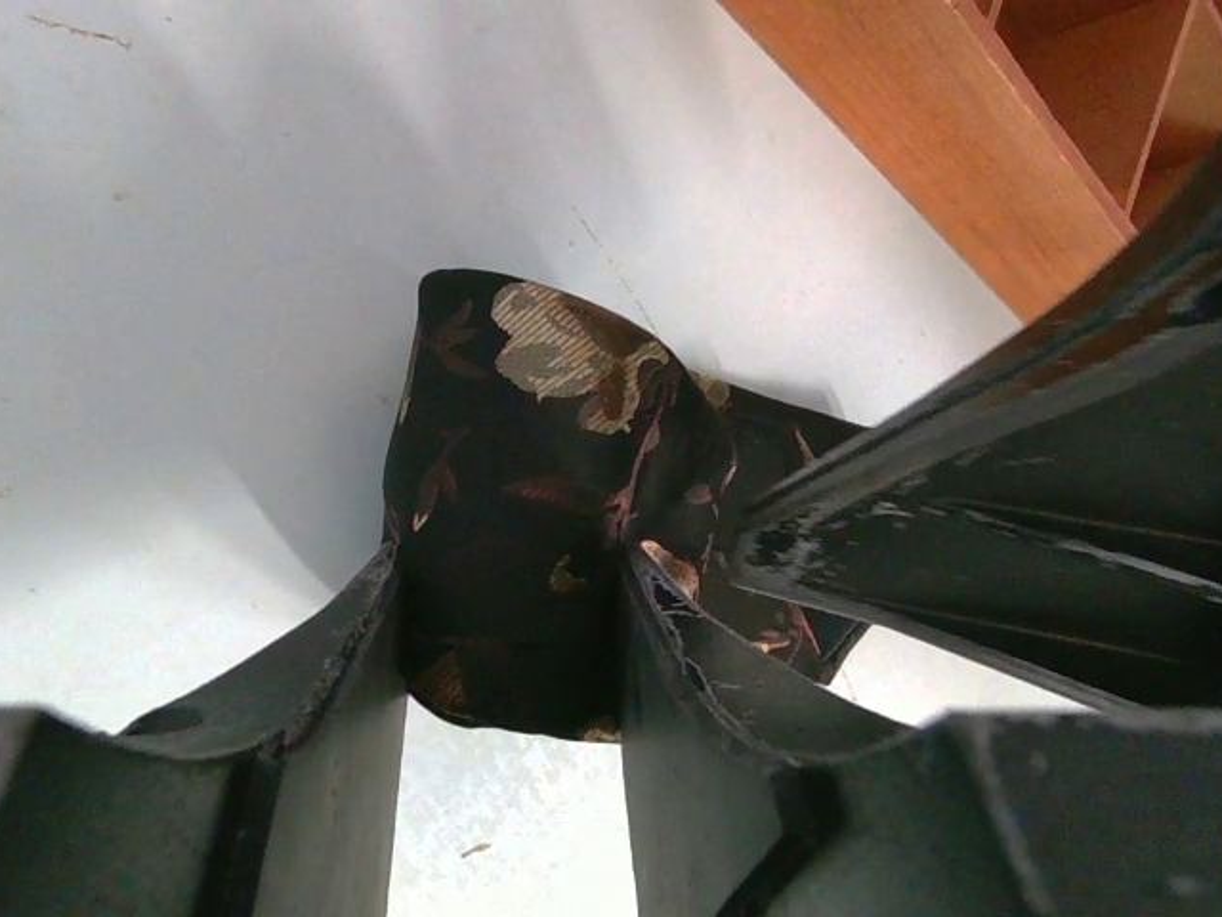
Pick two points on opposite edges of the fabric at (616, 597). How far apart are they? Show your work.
True size ≈ 6.4 cm
Endpoints: (599, 740), (650, 335)
Apparent size = √((650 - 599)² + (740 - 335)²) = 408 px
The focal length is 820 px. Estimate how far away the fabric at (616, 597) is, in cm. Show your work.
Distance = focal length × true size / apparent size = 820 × 6.4 / 408 = 12.9 cm
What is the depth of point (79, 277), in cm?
14.0
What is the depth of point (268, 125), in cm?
15.5
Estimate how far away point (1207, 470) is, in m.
0.115
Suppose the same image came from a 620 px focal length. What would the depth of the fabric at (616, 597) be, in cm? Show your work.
Distance = focal length × true size / apparent size = 620 × 6.4 / 408 = 9.7 cm
